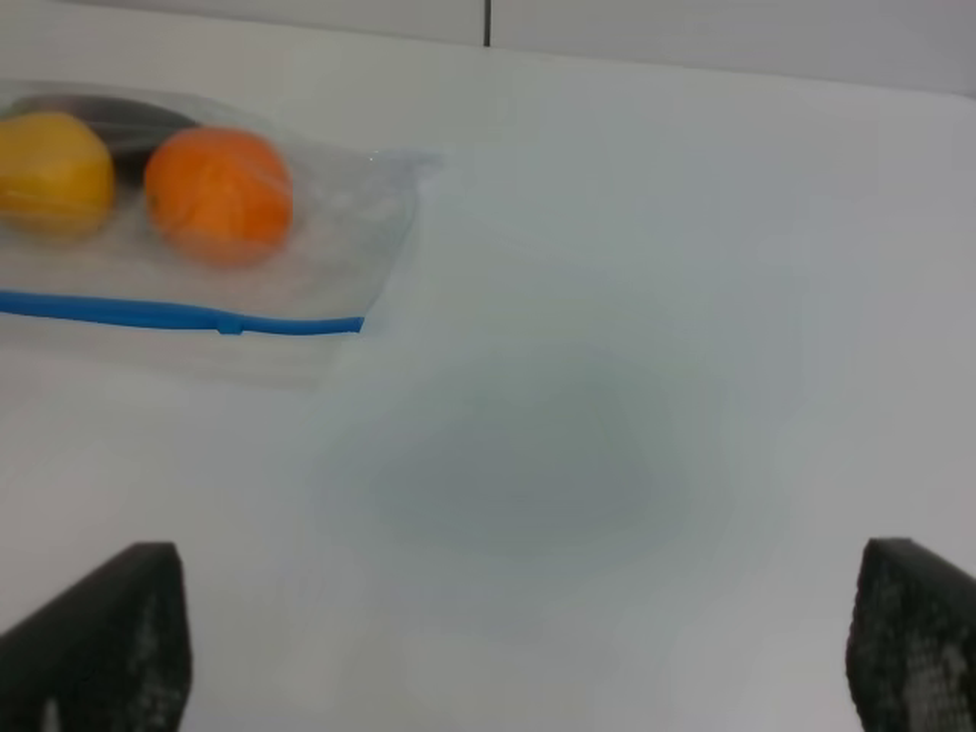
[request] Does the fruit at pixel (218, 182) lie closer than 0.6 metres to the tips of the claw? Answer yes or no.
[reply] Yes.
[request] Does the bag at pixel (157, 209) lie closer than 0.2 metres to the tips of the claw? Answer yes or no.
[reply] No.
